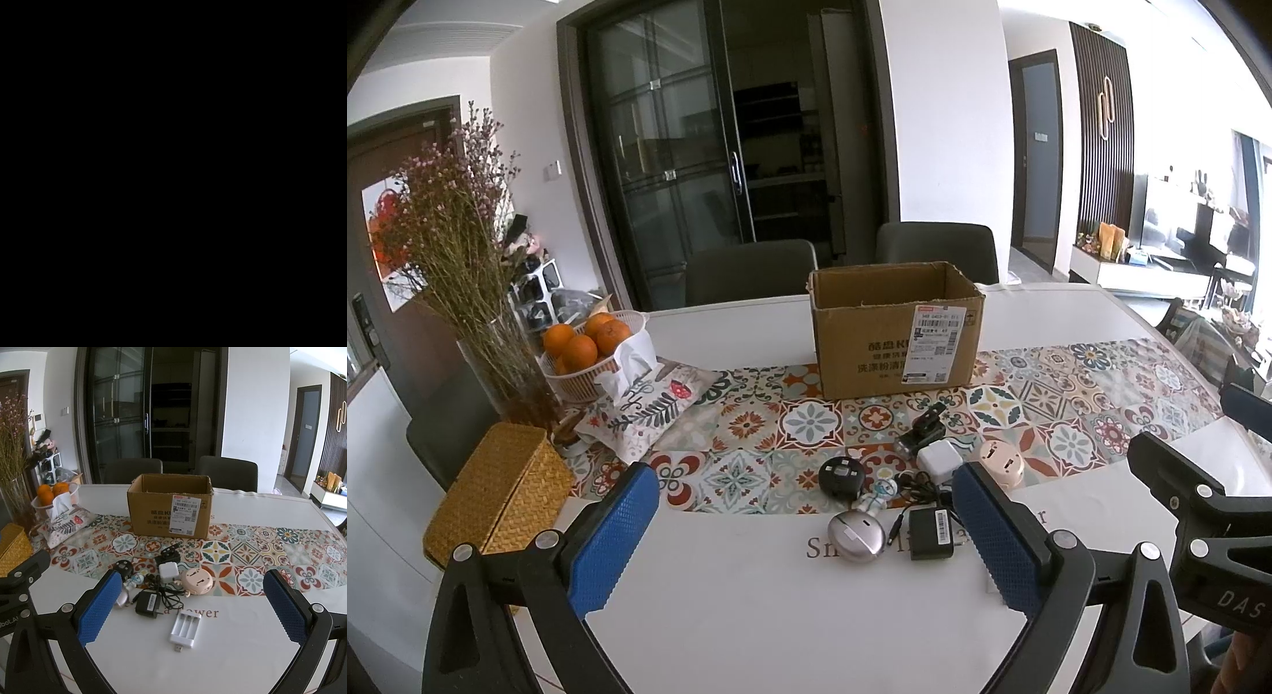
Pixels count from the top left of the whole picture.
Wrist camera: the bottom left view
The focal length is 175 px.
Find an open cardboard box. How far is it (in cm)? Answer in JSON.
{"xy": [170, 508], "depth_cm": 46.9}
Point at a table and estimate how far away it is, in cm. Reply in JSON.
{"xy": [246, 652], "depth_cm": 25.8}
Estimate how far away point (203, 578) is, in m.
0.376
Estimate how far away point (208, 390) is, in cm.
136.2
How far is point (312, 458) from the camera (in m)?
2.316
